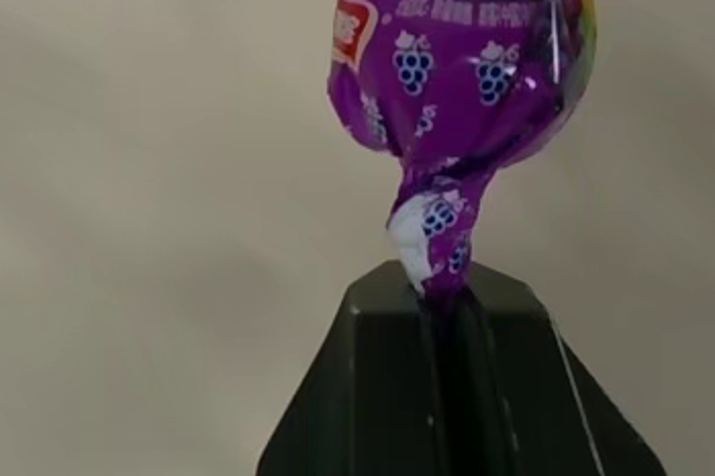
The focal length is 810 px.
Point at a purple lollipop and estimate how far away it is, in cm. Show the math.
Pixel: (458, 48)
Endpoints: (333, 18), (537, 150)
Span in pixels = sqrt((537 - 333)^2 + (150 - 18)^2) = 243 px
Real span: about 2.6 cm
Depth = focal length * real span / span in pixels = 810 * 2.6 / 243 = 8.7 cm
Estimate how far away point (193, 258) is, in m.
0.119
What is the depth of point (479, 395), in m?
0.070
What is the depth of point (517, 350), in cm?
7.3
